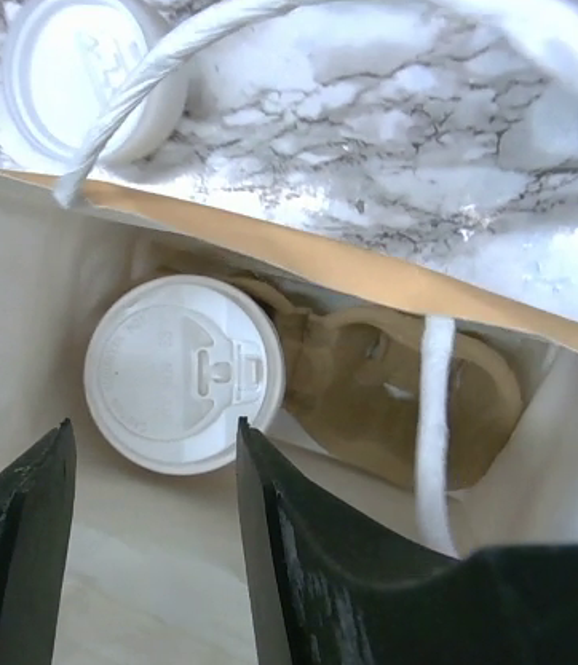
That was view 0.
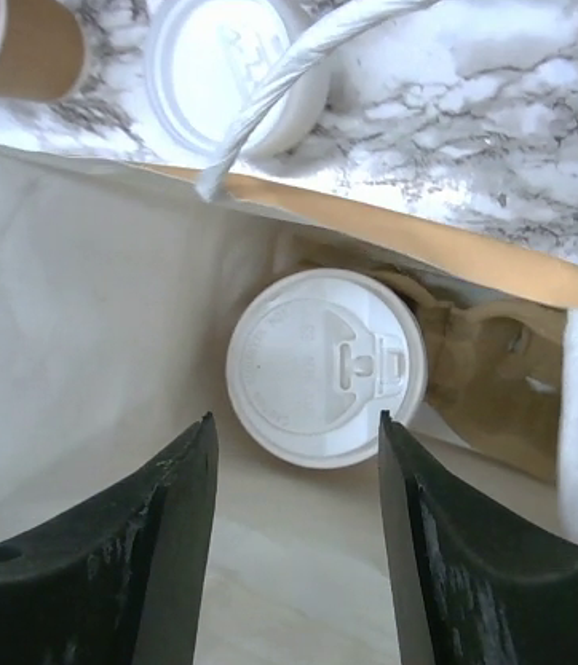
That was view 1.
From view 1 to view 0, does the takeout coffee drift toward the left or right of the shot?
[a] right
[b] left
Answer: [b] left
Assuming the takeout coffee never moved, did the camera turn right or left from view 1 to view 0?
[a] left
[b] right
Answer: [b] right
